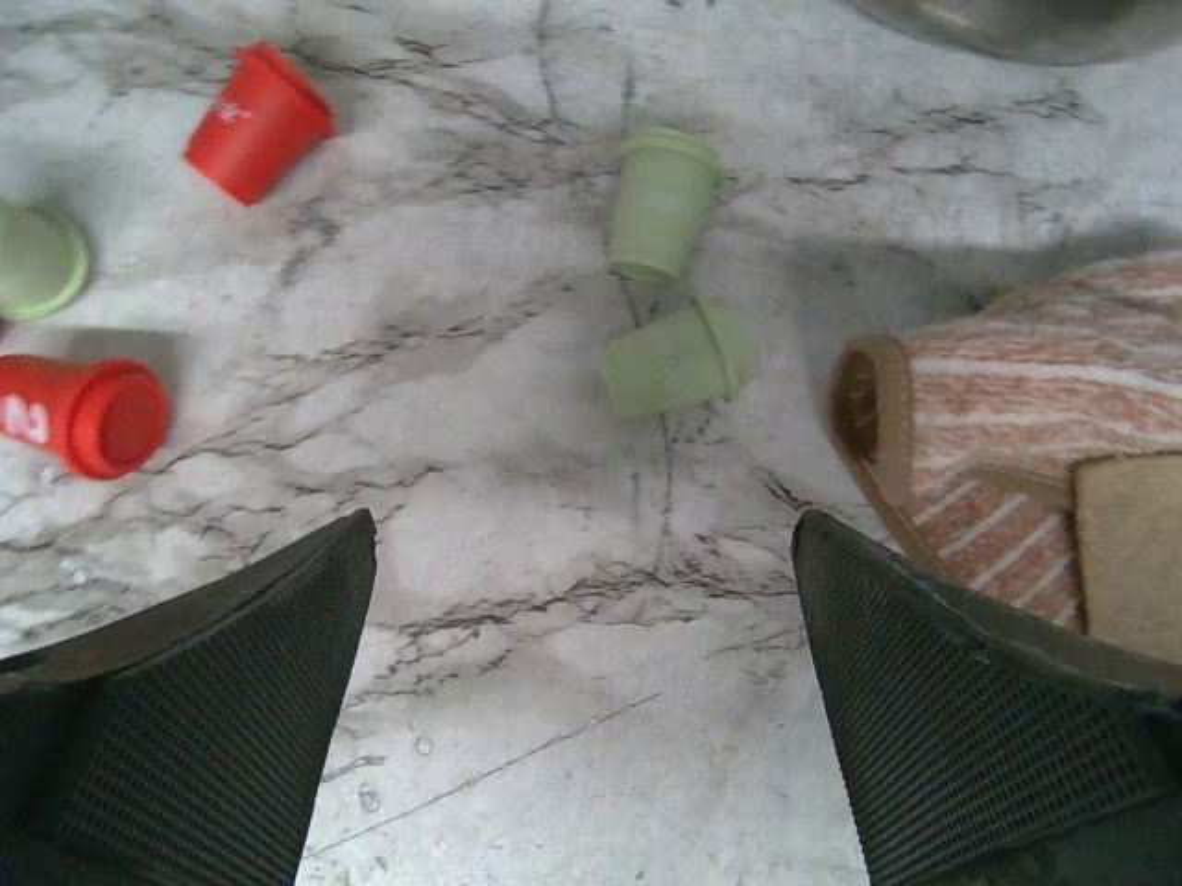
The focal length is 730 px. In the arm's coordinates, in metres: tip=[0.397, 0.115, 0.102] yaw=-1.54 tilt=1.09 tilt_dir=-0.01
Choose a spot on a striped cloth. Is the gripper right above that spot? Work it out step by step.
Striped cloth: pixel (1035, 425)
Spot straight below the gripper: (557, 560)
Offset right in the image ≈ 0.129 m
Offset up in the image ≈ 0.033 m
Image right, in the arm's axes = (cos(yaw), sin(yaw)) = (cos(-1.54), sin(-1.54)) = (0.031, -1.000)
Image up, in the arm's axes = (-sin(yaw), cos(yaw)) = (1.000, 0.031)
Move = offset right * image right + offset up * image up = 0.129 * (0.031, -1.000) + 0.033 * (1.000, 0.031) = (0.037, -0.128) m
New position = tip + move = (0.397, 0.115) + (0.037, -0.128) = (0.434, -0.013) m
Length of the move = sqrt(0.037^2 + (-0.128)^2) = 0.133 m
Lined up (within 0.02 m)? 0.133 >= 0.02, so no
